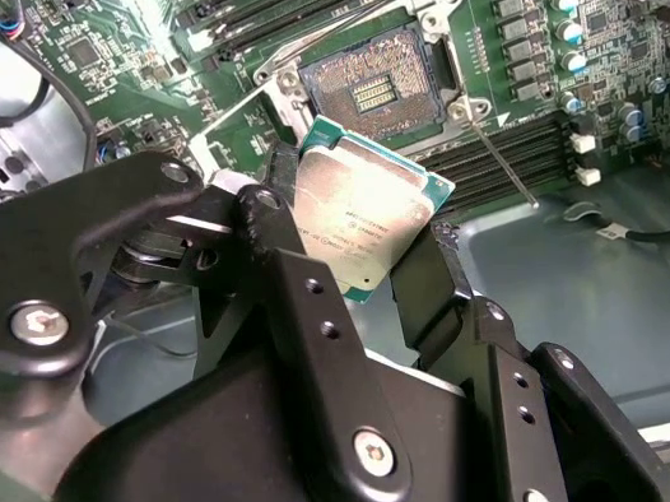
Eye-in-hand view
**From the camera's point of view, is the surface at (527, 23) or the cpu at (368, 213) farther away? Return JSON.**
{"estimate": "surface at (527, 23)"}

